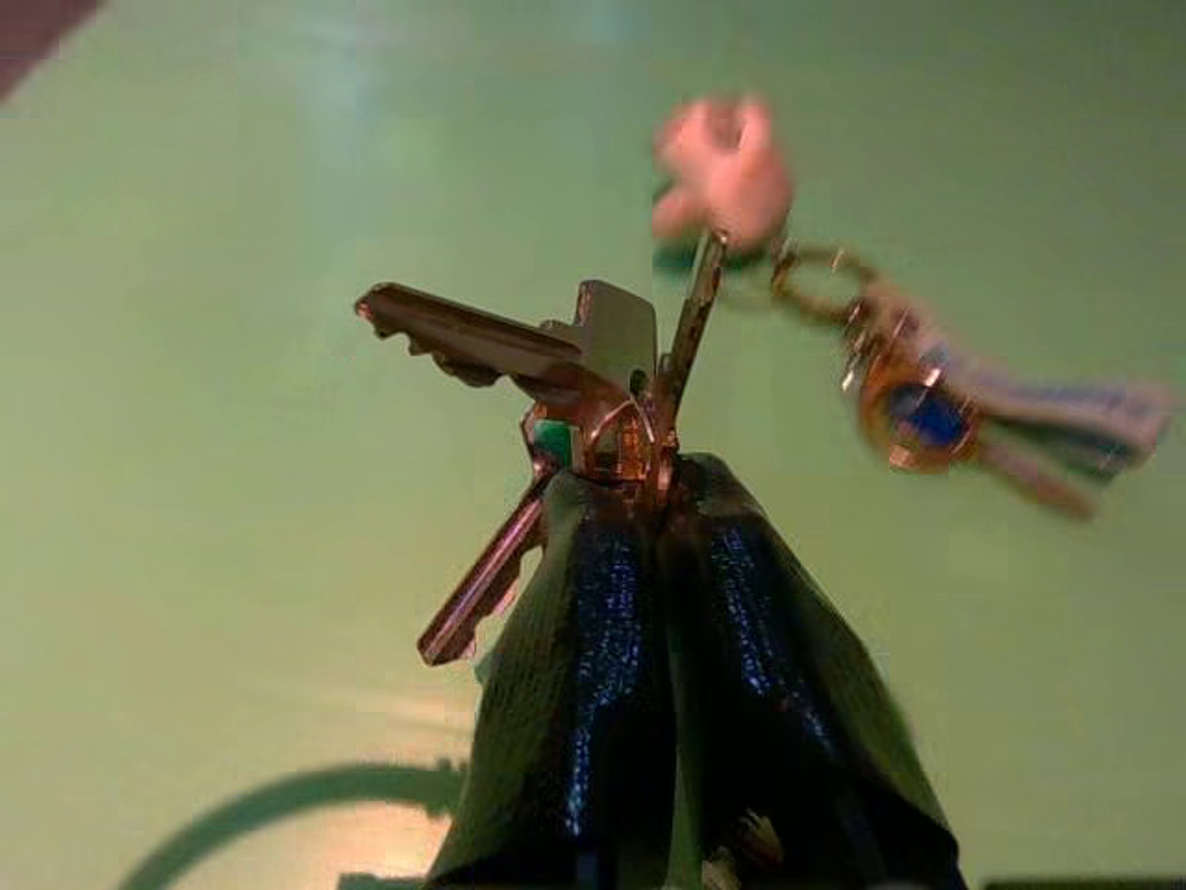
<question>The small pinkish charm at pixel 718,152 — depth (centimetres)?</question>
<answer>The small pinkish charm at pixel 718,152 appears at a camera distance of 17.3 centimetres.</answer>
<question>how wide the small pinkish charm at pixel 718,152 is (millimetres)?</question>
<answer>The width across the small pinkish charm at pixel 718,152 works out to 32 millimetres.</answer>
